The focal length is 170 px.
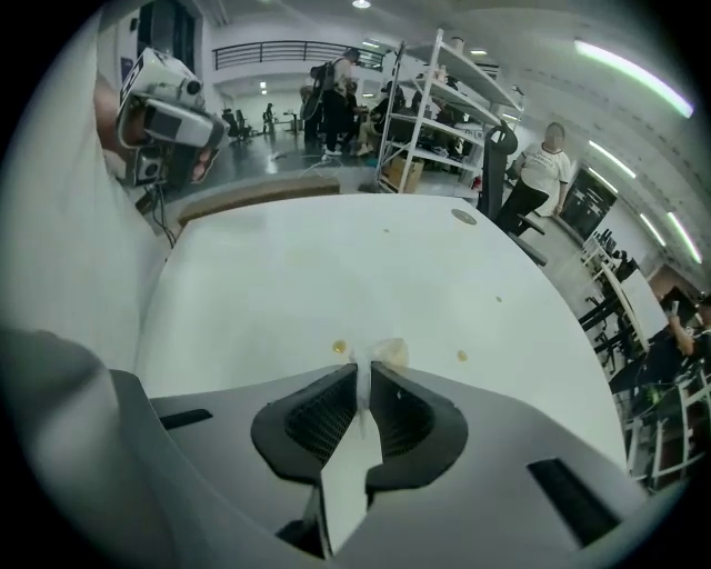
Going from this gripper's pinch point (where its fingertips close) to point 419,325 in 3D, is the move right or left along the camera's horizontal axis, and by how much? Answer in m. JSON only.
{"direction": "right", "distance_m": 0.059}

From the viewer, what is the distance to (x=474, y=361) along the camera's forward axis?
0.130 meters

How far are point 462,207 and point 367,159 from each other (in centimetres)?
268.8

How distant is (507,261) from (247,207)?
0.455 m

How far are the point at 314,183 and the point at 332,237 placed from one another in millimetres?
1889

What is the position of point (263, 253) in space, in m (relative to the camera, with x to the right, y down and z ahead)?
(-0.115, -0.034, 0.178)

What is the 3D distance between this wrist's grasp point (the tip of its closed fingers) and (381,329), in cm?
4.4

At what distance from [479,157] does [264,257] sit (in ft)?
12.612

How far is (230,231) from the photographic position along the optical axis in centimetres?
19.7

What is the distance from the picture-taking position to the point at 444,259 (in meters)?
0.211

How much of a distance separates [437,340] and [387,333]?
47 millimetres

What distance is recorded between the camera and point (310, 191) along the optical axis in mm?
1669

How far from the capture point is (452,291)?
0.178 meters

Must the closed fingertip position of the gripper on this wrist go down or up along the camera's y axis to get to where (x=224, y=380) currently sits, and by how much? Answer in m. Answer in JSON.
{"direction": "down", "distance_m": 0.021}

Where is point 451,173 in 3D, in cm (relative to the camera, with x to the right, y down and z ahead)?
(184.1, -228.1, 290.2)

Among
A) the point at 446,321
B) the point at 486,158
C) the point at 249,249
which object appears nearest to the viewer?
the point at 446,321

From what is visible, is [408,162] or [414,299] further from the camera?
[408,162]

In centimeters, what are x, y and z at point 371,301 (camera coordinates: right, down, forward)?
(0.8, 1.7, 15.7)

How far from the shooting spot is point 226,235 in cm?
19.2

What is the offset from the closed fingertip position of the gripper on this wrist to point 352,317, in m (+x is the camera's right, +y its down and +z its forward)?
(-0.002, -0.024, 0.039)

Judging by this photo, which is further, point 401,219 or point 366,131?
point 366,131

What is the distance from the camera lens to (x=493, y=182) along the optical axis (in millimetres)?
689

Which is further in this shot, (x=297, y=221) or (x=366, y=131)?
(x=366, y=131)

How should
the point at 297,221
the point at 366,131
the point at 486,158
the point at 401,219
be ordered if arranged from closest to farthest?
the point at 297,221 < the point at 401,219 < the point at 486,158 < the point at 366,131

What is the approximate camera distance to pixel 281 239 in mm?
197

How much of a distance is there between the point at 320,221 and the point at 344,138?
3351 millimetres

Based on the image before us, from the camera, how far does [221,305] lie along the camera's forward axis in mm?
132
